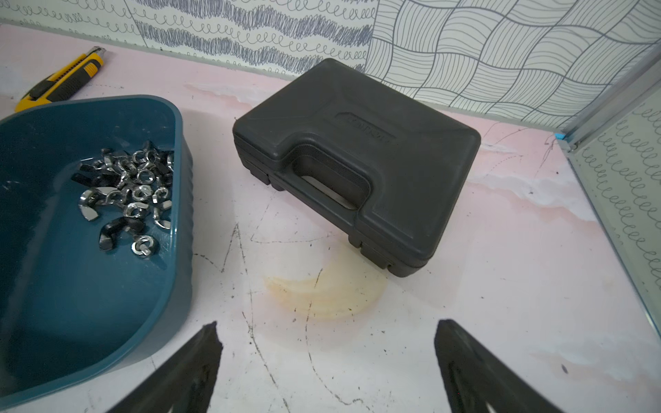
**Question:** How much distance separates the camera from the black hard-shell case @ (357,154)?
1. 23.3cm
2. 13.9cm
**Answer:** 1

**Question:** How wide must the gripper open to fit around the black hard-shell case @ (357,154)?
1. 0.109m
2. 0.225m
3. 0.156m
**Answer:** 2

